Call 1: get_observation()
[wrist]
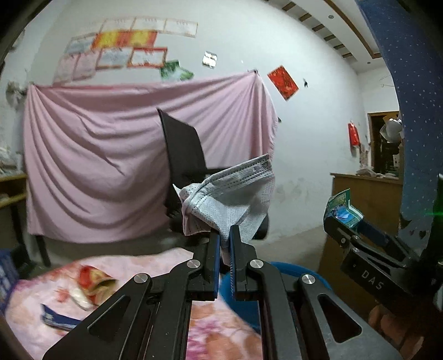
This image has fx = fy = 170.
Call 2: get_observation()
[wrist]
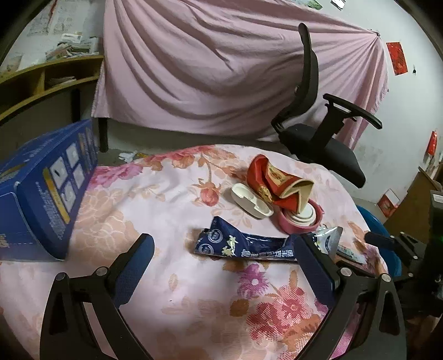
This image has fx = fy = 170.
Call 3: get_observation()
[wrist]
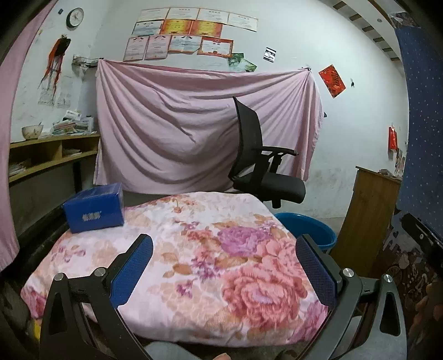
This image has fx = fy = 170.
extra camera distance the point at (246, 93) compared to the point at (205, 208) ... 0.694 m
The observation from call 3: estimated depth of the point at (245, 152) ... 0.963 m
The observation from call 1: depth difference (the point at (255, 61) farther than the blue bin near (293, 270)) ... 0.860 m
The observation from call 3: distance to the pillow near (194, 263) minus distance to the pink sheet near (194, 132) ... -0.954 m
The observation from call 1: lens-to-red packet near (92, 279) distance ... 0.201 m
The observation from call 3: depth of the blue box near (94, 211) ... 0.300 m
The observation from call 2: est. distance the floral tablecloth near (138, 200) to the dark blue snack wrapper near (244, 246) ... 0.119 m
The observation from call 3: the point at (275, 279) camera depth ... 0.252 m
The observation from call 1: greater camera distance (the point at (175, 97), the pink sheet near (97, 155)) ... The point at (175, 97)
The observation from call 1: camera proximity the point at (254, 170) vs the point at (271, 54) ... The point at (254, 170)
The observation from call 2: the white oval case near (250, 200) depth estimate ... 0.200 m
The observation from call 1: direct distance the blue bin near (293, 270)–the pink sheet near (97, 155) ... 1.146 m
